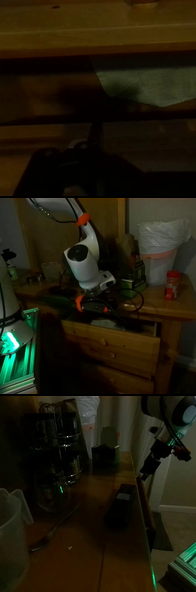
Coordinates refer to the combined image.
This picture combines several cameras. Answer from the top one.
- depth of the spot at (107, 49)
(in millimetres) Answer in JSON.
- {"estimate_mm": 194}
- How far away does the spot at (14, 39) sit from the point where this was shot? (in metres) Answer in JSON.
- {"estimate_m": 0.219}
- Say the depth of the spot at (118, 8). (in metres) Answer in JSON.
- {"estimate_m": 0.240}
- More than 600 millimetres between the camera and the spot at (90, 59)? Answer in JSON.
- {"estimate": false}
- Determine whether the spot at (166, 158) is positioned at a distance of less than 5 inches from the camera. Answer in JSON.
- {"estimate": false}
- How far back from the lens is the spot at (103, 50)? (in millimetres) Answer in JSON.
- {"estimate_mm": 196}
